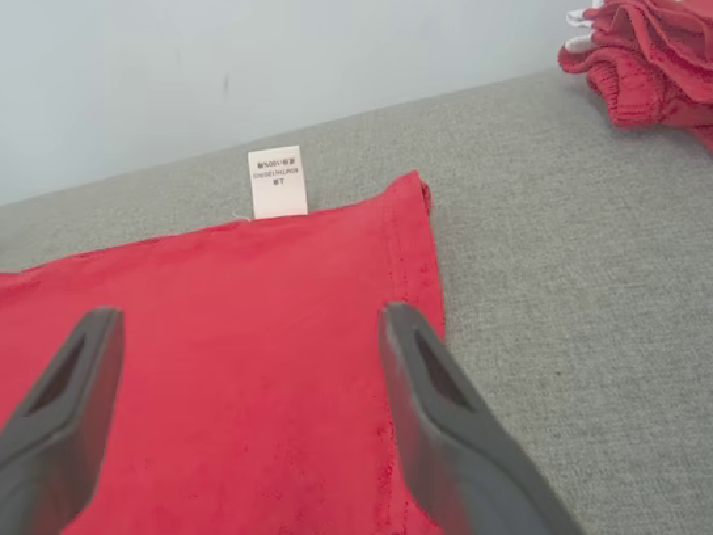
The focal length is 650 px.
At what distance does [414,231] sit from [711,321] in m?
0.106

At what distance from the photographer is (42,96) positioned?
0.590 meters

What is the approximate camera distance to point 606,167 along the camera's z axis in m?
0.297

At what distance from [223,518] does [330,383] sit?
0.058 metres

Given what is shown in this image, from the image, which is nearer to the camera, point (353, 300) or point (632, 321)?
point (632, 321)

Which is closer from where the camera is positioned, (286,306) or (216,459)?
(216,459)

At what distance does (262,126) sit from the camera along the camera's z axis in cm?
60.6

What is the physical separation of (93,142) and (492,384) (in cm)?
53.1

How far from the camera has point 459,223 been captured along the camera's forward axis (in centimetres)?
28.3

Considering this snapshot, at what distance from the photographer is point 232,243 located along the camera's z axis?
0.300m

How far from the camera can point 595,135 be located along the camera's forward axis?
1.064 feet

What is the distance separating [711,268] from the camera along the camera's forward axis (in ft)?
0.768

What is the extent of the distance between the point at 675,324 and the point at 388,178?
158 millimetres

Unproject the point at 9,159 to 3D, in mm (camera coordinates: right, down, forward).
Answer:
(-355, -112, 623)

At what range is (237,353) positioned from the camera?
24.0 centimetres

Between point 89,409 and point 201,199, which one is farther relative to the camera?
point 201,199

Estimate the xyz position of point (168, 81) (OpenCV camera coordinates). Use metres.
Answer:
(-0.175, -0.171, 0.585)

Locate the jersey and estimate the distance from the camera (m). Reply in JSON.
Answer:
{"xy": [220, 338], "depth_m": 0.249}
